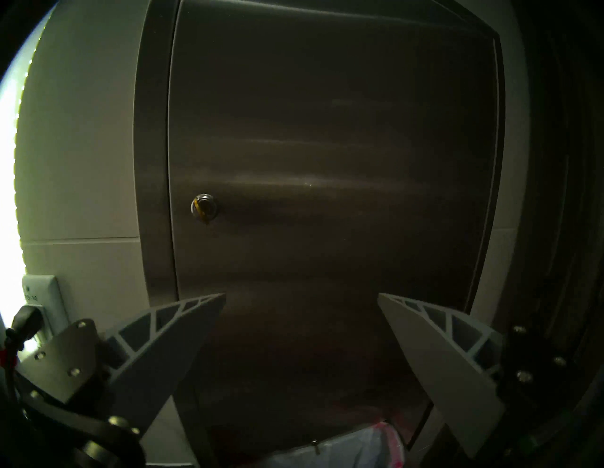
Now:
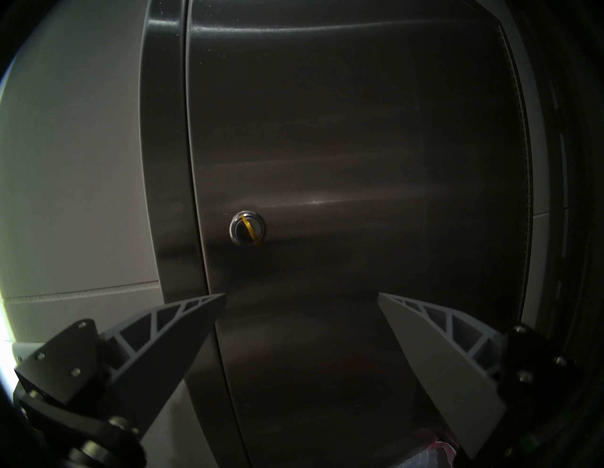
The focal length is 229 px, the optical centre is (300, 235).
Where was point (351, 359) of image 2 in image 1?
[284, 317]
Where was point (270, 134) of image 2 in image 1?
[229, 136]
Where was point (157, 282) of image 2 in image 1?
[137, 238]
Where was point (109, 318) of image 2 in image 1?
[103, 259]
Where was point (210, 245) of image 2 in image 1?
[177, 216]
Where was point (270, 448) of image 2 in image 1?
[213, 379]
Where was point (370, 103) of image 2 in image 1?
[320, 113]
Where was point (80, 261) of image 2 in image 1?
[86, 217]
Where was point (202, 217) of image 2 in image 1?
[173, 195]
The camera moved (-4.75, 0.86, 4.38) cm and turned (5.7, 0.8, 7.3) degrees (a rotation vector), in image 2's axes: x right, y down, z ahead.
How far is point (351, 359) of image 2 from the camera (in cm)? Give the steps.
Match in image 1: (284, 317)
Lens distortion: small
With the camera's turn undone = (284, 317) rotated by (-5.7, -0.8, -7.3) degrees = (293, 345)
Disparity in x = 293 - 351 = -58 px
Pixels from centre = 293 - 300 = -7 px
Depth = (focal length · move right - pixels from centre · move ahead) / disparity = (229 · (-4.75) - (-7) · 4.38) / (-58) = (-1087.75 - (-30.66)) / (-58) = -1057.09 / (-58) = 18.2 cm
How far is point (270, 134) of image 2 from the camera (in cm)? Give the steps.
Match in image 1: (229, 136)
Lens distortion: small
With the camera's turn undone = (229, 136) rotated by (-5.7, -0.8, -7.3) degrees = (218, 171)
Disparity in x = 218 - 270 = -52 px
Pixels from centre = 218 - 300 = -82 px
Depth = (focal length · move right - pixels from centre · move ahead) / disparity = (229 · (-4.75) - (-82) · 4.38) / (-52) = (-1087.75 - (-359.16)) / (-52) = -728.59 / (-52) = 14.0 cm
